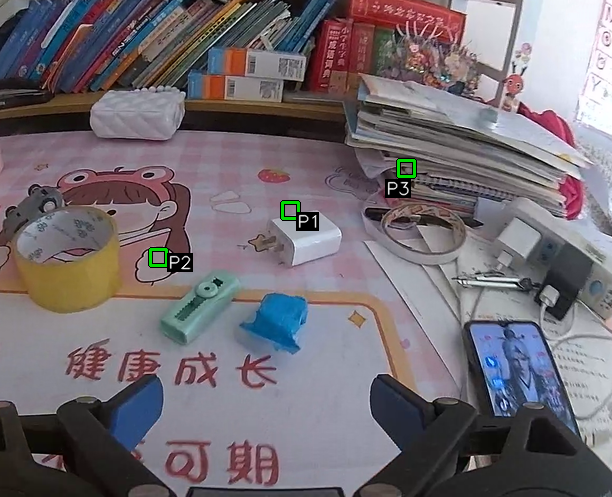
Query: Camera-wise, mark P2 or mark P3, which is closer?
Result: Mark P2 is in front.
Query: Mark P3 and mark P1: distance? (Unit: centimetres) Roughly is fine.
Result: 15 centimeters
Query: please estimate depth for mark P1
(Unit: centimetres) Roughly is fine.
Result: I'd estimate 42 centimeters.
